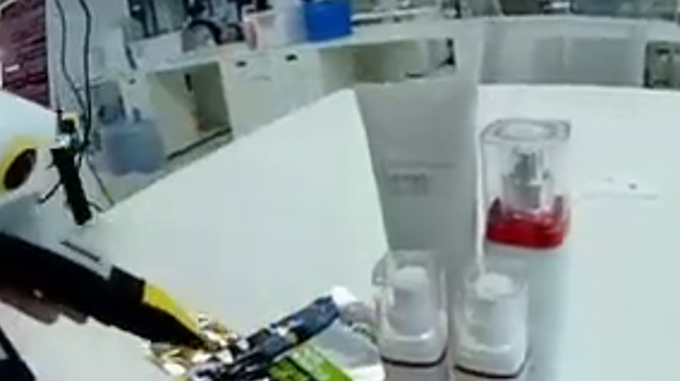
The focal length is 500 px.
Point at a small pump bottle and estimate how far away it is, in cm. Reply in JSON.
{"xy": [492, 315], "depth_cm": 19.2}
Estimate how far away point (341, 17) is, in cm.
302.8
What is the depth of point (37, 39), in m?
0.557
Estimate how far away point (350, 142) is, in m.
0.831
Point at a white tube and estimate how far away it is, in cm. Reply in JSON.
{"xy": [422, 123], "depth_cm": 22.7}
